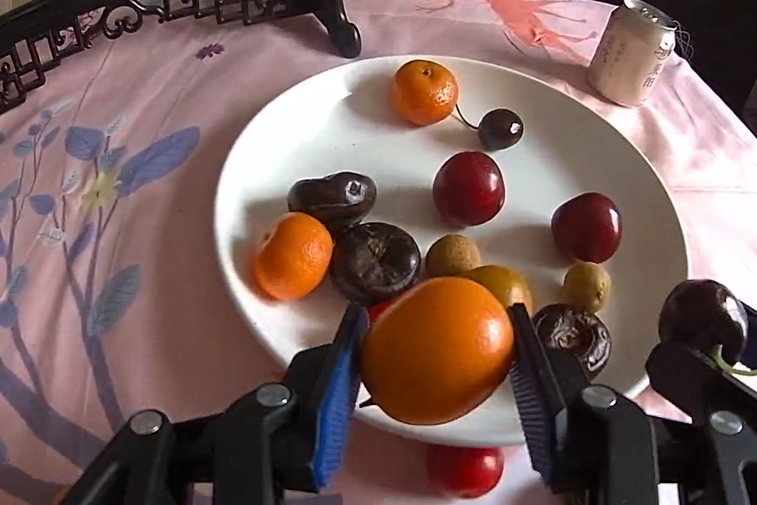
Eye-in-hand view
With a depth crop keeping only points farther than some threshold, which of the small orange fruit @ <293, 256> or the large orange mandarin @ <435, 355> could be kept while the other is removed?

The small orange fruit

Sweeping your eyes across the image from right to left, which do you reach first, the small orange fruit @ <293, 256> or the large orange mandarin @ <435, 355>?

The large orange mandarin

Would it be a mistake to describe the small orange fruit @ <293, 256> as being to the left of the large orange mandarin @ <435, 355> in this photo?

No

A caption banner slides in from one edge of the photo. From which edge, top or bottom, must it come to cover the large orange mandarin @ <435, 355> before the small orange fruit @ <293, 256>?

Bottom

